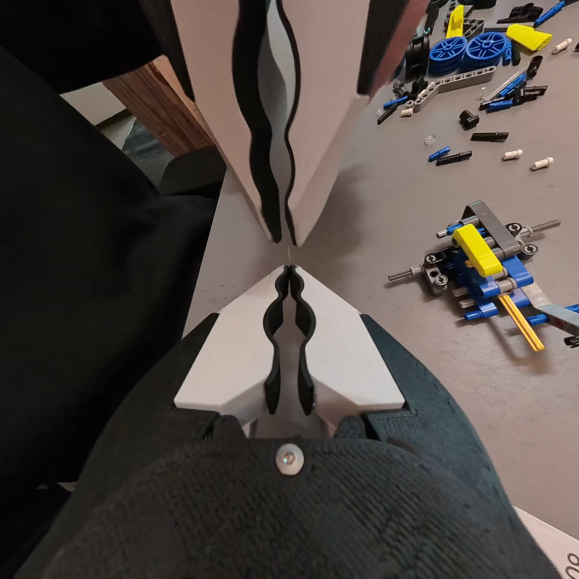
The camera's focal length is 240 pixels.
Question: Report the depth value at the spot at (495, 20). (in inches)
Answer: About 9.4 inches

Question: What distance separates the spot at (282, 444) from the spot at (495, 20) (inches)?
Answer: About 16.0 inches

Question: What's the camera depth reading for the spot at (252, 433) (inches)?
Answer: About 7.4 inches

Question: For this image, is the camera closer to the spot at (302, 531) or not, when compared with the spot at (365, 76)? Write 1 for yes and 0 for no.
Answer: 1

